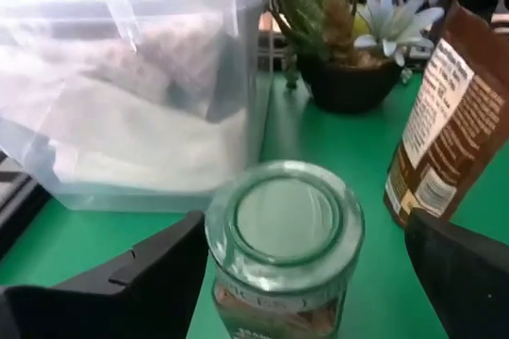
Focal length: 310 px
the depth move for the packet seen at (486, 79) to reach the small plant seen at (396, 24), relative to the camera, is farther
With the camera unmoved, the horizontal direction the small plant must move in to be centred is left.
From the packet, the jaws are off to the left as seen in the photo.
Vertical direction in the photo, the packet to the small plant: up.
